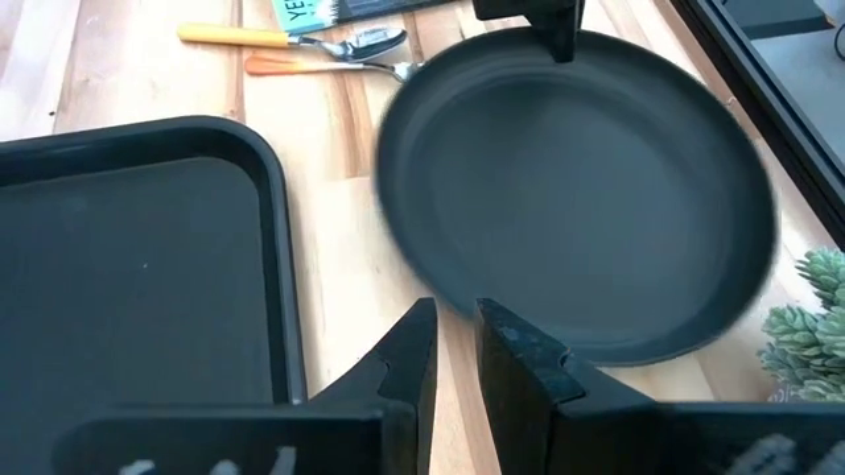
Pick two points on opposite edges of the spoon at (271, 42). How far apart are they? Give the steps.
Real size ≈ 17.8 cm
Edge pixels: (186, 41), (397, 45)
Size in pixels = √((397 - 186)² + (45 - 41)²) = 211 px
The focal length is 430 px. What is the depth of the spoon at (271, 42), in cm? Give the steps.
Distance from the camera = focal length × real size / size in pixels = 430 × 17.8 / 211 = 36.3 cm
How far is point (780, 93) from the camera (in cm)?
32.8
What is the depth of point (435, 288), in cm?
24.6
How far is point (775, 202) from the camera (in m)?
0.274
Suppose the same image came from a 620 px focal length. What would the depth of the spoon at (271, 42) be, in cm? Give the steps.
Distance from the camera = focal length × real size / size in pixels = 620 × 17.8 / 211 = 52.3 cm
